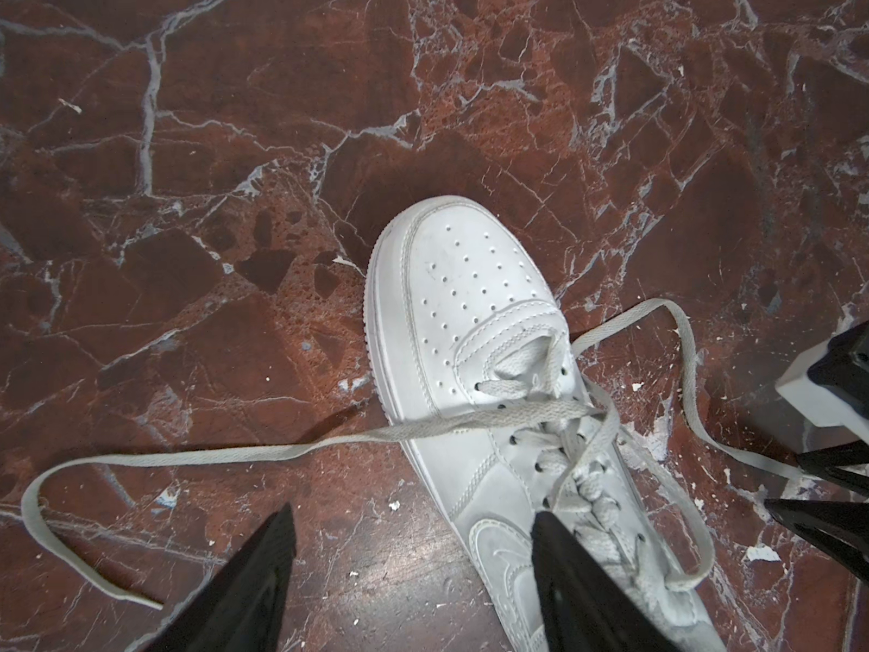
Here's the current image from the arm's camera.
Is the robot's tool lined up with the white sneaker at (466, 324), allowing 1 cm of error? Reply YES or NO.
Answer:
NO
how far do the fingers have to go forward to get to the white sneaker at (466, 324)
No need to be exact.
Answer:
About 9 cm, forward only.
